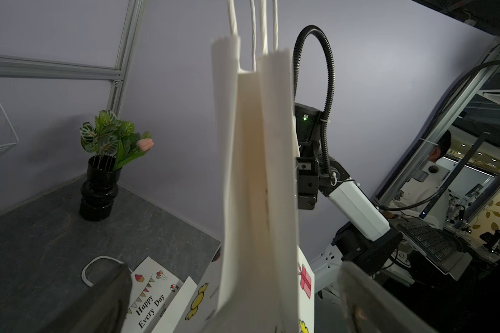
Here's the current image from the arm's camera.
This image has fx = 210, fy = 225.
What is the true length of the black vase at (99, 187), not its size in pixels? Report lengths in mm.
197 mm
